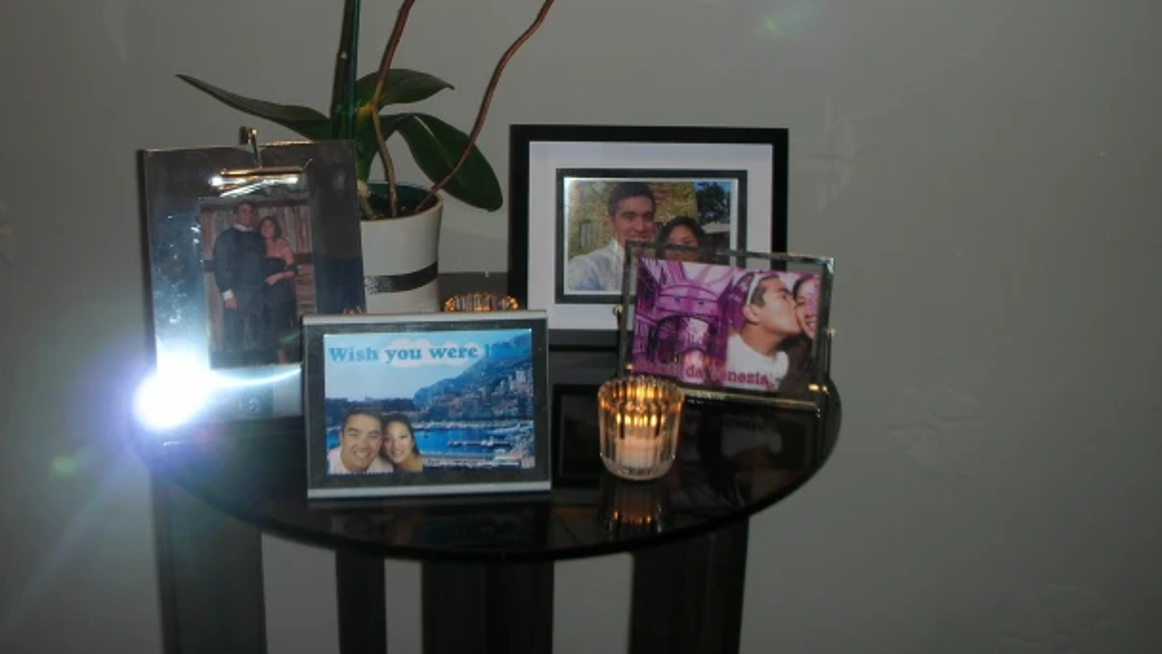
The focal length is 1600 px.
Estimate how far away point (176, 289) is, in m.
1.243
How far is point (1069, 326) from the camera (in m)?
1.540
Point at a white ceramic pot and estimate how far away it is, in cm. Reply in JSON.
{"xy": [402, 261], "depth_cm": 132.0}
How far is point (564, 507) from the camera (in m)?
1.166
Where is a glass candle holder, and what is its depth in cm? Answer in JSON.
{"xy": [639, 425], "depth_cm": 119.0}
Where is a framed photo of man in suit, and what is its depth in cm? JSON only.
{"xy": [249, 255], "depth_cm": 124.8}
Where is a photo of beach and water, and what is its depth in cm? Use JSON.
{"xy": [427, 406], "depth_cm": 117.8}
